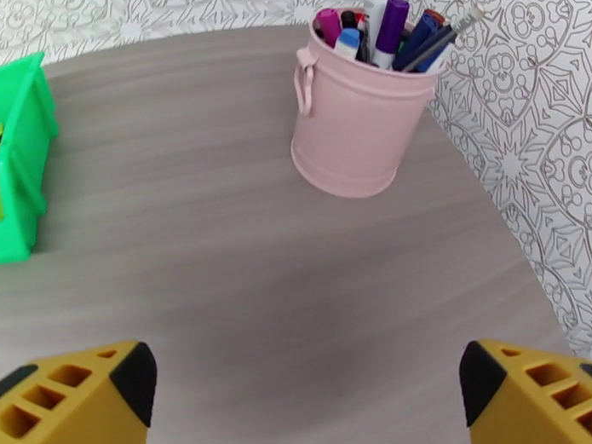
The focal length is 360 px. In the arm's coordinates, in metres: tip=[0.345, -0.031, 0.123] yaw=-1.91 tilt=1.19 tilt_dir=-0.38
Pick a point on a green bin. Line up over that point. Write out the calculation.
Green bin: at (24, 106)
Spot straight below the gripper: (297, 405)
Error right in the picture ≈ -0.215 m
Error up in the picture ≈ 0.149 m
Picture right, in the arm's axes = (cos(yaw), sin(yaw)) = (cos(-1.91), sin(-1.91)) = (-0.333, -0.943)
Picture up, in the arm's axes = (-sin(yaw), cos(yaw)) = (0.943, -0.333)
Move = error right · picture right + error up · picture up = -0.215 · (-0.333, -0.943) + 0.149 · (0.943, -0.333) = (0.212, 0.153) m
Target = tip + move = (0.345, -0.031) + (0.212, 0.153) = (0.557, 0.122) m
Length of the move = √(0.212² + 0.153²) = 0.261 m
Lined up before moving (within 0.02 m)? 0.261 ≥ 0.02, so no
